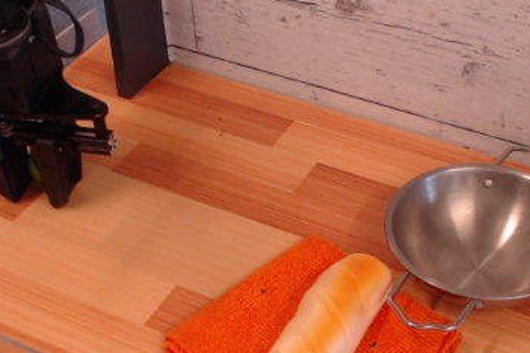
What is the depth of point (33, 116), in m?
0.474
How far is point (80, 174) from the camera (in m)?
0.527
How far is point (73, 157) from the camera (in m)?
0.519
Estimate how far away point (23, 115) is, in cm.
47.3
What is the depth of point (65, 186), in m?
0.505
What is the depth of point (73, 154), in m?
0.501
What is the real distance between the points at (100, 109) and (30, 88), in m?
0.037
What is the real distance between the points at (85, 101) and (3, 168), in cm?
6.9
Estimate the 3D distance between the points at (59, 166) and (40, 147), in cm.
1.5
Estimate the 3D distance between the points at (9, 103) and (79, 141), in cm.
4.0
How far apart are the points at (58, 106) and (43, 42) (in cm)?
3.4
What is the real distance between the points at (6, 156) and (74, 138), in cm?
5.1
